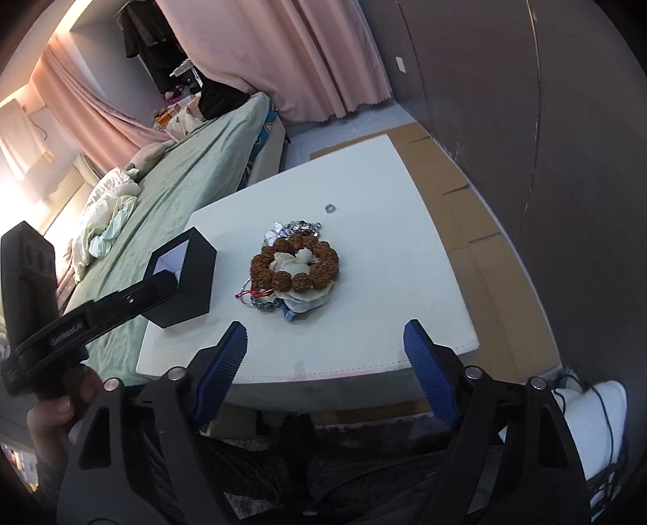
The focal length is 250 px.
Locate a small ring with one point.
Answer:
(330, 208)

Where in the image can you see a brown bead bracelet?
[295,262]

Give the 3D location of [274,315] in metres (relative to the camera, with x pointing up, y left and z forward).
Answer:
(-0.059, 0.052, 0.254)

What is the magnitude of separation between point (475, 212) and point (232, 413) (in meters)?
0.936

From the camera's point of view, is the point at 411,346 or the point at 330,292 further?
the point at 330,292

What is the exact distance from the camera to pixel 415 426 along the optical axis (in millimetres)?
457

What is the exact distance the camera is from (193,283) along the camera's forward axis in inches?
11.29

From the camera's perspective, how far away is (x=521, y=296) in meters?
0.524

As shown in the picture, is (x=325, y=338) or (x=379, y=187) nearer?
(x=325, y=338)

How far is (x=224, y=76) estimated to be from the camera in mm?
1179

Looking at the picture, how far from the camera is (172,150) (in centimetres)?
145.9

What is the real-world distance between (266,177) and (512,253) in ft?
3.295

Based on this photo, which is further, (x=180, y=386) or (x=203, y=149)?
(x=203, y=149)

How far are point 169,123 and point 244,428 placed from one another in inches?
84.68

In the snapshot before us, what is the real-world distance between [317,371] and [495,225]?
782 mm

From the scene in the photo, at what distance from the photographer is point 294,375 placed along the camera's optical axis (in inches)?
7.90

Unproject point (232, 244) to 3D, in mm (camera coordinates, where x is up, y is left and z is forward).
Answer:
(22, 141, 365)

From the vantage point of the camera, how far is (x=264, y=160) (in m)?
1.070

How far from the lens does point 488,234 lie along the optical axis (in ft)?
2.220
